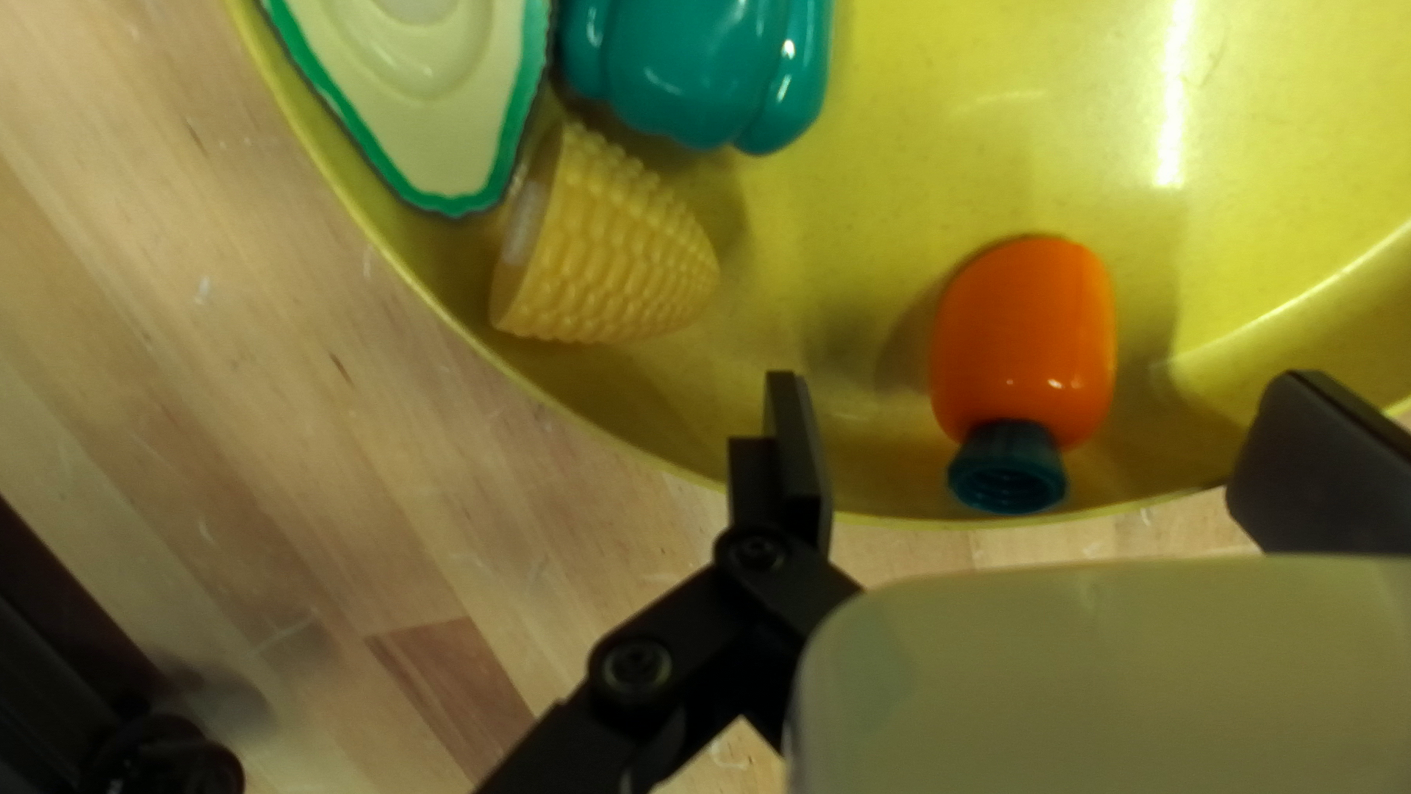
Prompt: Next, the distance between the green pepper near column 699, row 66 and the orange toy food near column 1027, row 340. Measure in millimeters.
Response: It's about 77 millimeters.

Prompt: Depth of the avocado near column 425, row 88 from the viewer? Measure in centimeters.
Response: I'd say 12.6 centimeters.

